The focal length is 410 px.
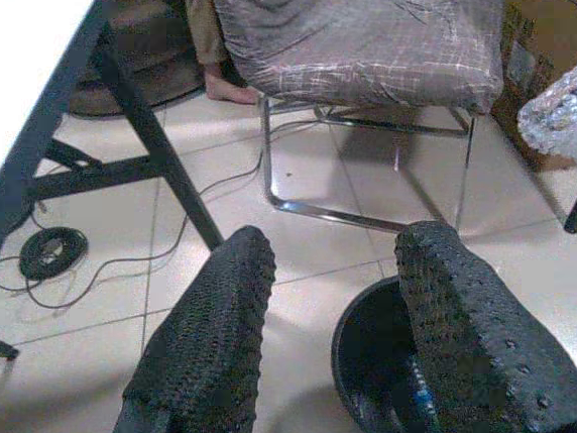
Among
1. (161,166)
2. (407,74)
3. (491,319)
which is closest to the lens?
(491,319)

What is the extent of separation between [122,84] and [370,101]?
1.380ft

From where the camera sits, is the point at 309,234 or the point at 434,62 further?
the point at 309,234

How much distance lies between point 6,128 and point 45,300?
3.063 ft

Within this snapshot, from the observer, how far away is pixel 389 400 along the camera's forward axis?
0.703 m

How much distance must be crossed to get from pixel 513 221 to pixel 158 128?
0.783 m

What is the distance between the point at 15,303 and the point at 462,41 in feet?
3.707

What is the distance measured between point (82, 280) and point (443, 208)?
0.889 m

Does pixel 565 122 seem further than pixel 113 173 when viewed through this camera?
No

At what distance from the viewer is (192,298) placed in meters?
0.071

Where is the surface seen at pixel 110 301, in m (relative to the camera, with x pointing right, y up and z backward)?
(-0.415, -0.197, -0.966)

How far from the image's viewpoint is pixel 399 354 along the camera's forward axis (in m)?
0.732

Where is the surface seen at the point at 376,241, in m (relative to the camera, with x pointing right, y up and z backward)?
(0.201, -0.058, -0.941)

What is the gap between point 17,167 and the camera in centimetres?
20.7

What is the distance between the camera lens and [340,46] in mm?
747

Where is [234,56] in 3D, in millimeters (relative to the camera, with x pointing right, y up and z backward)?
(-100, 295, -753)

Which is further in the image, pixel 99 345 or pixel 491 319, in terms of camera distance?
pixel 99 345

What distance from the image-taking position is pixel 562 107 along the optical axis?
248 mm

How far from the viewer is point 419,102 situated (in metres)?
0.675

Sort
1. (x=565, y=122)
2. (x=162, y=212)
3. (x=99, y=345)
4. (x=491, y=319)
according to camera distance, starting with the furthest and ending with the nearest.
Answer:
(x=162, y=212) → (x=99, y=345) → (x=565, y=122) → (x=491, y=319)

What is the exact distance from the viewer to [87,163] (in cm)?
52.8

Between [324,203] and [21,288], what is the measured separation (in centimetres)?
78.1

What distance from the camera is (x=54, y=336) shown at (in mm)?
934
